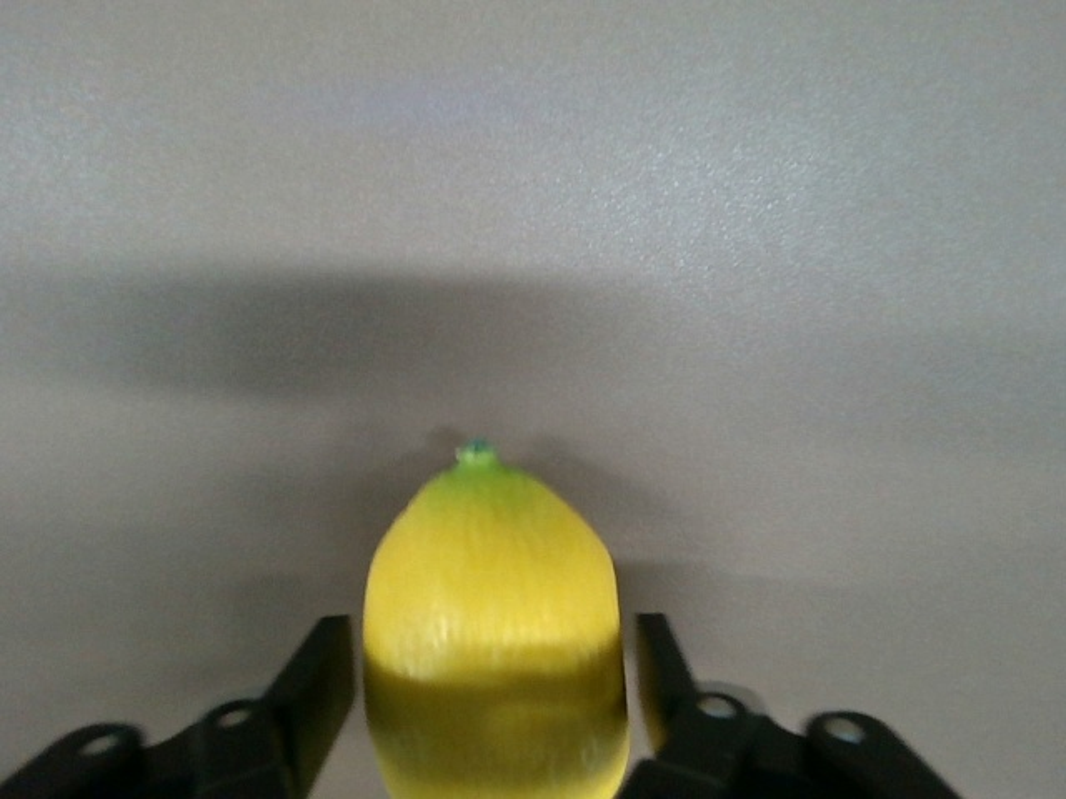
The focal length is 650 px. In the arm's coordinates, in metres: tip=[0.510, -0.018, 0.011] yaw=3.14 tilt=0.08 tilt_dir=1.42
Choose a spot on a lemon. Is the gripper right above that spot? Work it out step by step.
Lemon: pixel (493, 600)
Where the gripper would land: (494, 636)
Offset right in the picture ≈ 0.003 m
Offset up in the picture ≈ 0.029 m
Picture right, in the arm's axes = (cos(yaw), sin(yaw)) = (cos(3.14), sin(3.14)) = (-1.000, 0.002)
Picture up, in the arm's axes = (-sin(yaw), cos(yaw)) = (-0.002, -1.000)
Move = offset right × picture right + offset up × picture up = 0.003 × (-1.000, 0.002) + 0.029 × (-0.002, -1.000) = (-0.003, -0.029) m
Goal = tip + move = (0.510, -0.018) + (-0.003, -0.029) = (0.507, -0.047) m
Distance to move = √((-0.003)² + (-0.029)²) = 0.029 m
Lined up (within 0.02 m)? 0.029 ≥ 0.02, so no
